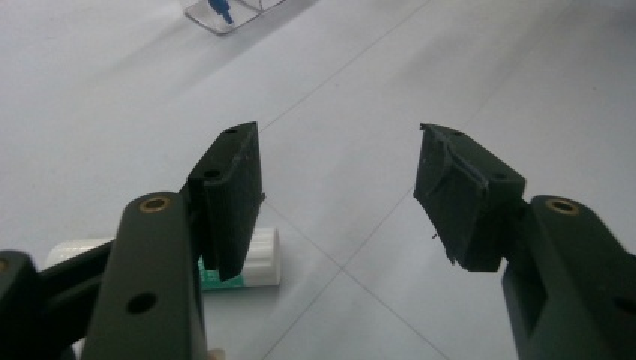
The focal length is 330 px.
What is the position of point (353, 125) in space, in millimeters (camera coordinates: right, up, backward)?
(22, 34, -203)

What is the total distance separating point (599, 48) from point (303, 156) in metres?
0.23

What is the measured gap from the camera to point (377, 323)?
140mm

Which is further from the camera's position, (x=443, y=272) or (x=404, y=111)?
(x=404, y=111)

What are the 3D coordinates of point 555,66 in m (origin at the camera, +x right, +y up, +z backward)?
(0.167, 0.080, -0.227)

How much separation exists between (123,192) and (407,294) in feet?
0.52

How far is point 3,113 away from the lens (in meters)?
0.22

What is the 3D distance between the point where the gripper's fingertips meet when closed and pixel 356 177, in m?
0.08

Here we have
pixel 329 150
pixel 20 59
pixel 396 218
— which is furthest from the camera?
pixel 20 59

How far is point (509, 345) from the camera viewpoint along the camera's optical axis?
13.3 cm

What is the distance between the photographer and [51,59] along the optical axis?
24.9cm

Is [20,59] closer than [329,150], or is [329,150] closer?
[329,150]

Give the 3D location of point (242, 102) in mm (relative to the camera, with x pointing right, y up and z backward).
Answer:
(-50, 51, -216)

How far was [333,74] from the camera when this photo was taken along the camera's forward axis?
22.9 centimetres

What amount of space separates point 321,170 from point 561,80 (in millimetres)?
178

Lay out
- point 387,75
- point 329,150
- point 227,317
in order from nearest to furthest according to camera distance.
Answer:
point 227,317 → point 329,150 → point 387,75

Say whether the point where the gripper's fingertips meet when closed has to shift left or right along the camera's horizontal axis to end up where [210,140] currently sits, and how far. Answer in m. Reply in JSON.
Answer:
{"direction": "left", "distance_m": 0.071}

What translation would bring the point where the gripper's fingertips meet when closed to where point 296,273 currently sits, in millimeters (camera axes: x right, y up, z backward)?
(-15, -49, -45)

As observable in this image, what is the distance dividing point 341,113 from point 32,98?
21.5 cm

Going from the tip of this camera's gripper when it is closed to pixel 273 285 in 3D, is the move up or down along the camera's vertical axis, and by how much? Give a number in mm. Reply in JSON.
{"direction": "down", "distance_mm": 53}

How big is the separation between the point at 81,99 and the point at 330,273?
0.21 m

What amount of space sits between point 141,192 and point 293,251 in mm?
92

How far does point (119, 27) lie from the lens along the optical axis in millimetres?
270

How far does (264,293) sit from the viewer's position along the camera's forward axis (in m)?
0.15

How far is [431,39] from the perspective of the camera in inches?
9.71

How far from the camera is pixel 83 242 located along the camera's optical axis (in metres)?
0.14
